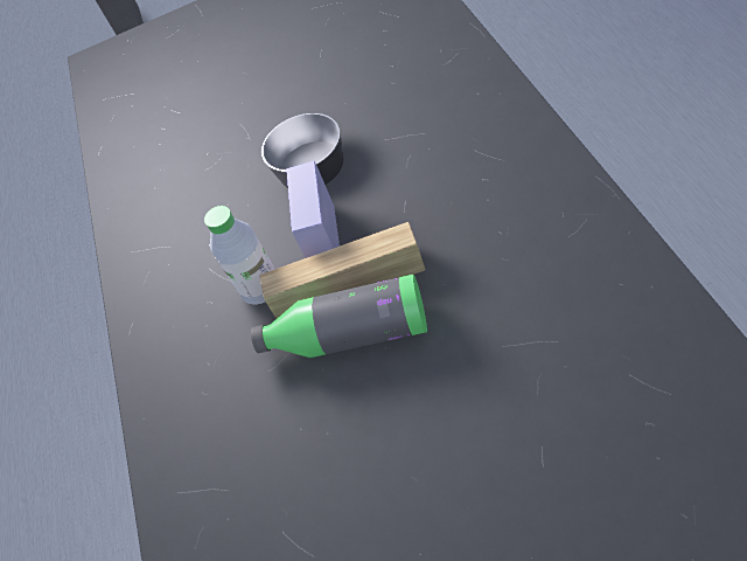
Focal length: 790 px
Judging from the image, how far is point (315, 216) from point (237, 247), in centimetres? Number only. 9
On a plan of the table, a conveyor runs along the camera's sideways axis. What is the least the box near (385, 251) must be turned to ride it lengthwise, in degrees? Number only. 14
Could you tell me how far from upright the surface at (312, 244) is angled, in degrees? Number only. 0
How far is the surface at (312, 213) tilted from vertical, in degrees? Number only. 90
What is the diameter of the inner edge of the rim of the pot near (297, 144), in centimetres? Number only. 10
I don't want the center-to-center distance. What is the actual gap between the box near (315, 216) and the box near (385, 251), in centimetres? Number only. 1
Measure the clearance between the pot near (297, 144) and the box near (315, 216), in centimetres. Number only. 3
